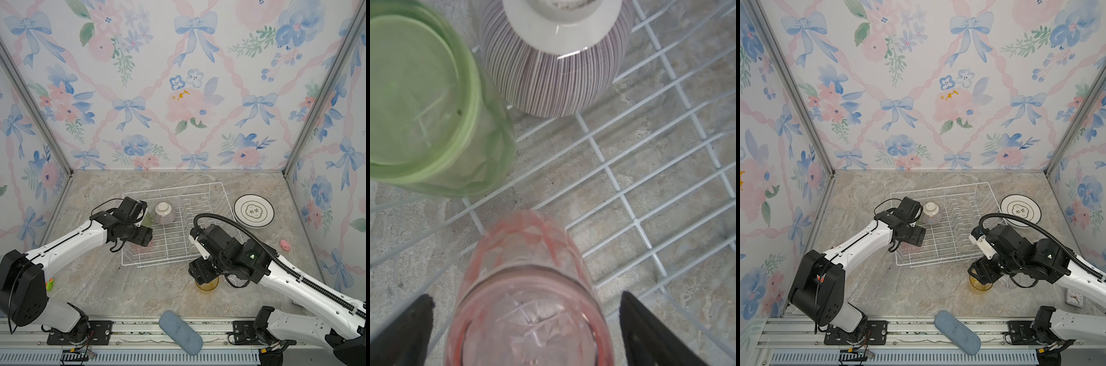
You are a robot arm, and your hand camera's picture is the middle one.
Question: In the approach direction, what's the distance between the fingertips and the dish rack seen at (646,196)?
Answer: 10.3 cm

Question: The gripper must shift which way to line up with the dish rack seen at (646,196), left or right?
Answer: Right

